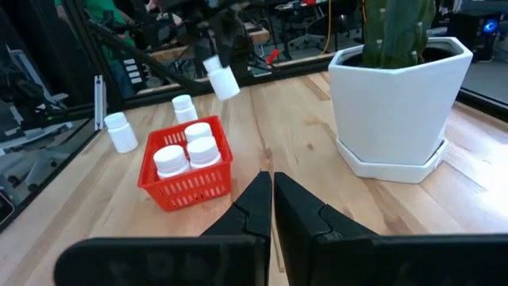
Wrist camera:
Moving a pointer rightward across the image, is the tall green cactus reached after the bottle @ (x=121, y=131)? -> yes
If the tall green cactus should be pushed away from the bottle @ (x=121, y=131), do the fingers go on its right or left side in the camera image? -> left
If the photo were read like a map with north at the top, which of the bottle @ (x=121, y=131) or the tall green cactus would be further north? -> the tall green cactus
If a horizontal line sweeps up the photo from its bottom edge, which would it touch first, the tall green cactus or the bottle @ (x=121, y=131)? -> the bottle
